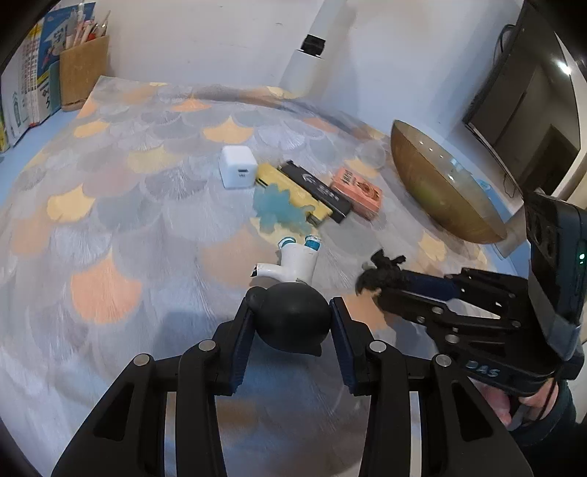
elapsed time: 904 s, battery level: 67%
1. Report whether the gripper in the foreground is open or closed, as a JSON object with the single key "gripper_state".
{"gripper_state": "closed"}
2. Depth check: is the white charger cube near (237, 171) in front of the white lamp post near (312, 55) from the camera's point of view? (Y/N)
Y
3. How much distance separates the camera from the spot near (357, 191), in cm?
21.6 cm
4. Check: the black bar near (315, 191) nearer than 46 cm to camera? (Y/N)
Y
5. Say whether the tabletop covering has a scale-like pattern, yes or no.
Yes, it does.
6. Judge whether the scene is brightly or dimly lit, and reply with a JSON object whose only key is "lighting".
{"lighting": "bright"}
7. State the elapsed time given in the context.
904 s
